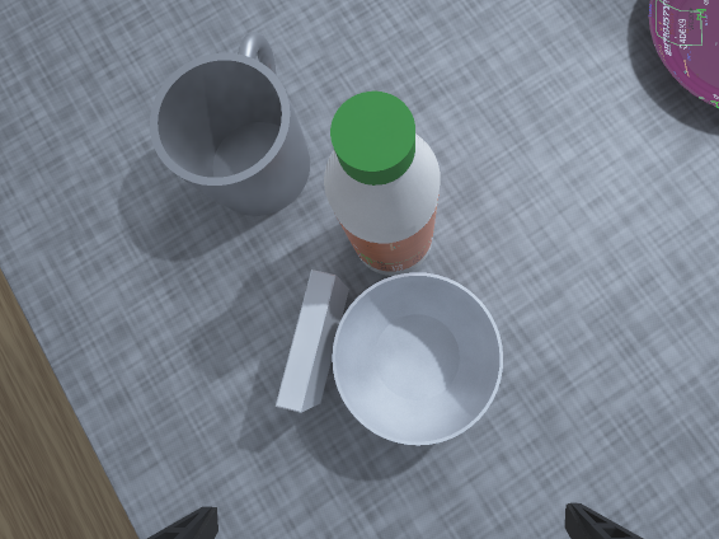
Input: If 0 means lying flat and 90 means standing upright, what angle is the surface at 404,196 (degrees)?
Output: 66°
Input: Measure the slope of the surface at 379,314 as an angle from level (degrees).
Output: 58°
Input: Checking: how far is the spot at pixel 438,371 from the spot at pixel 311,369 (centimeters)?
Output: 8.4 cm
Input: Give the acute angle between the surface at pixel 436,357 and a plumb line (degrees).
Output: 90°
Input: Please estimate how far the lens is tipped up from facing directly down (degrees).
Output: 13°
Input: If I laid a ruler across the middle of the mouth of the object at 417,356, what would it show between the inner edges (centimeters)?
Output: 8.7 cm
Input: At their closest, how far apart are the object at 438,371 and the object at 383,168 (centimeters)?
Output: 0.8 cm
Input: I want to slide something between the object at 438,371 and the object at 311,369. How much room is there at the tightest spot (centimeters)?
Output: 0.7 cm
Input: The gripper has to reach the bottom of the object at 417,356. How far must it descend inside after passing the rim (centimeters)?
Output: 4.5 cm
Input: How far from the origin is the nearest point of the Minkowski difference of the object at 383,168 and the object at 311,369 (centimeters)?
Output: 1.9 cm
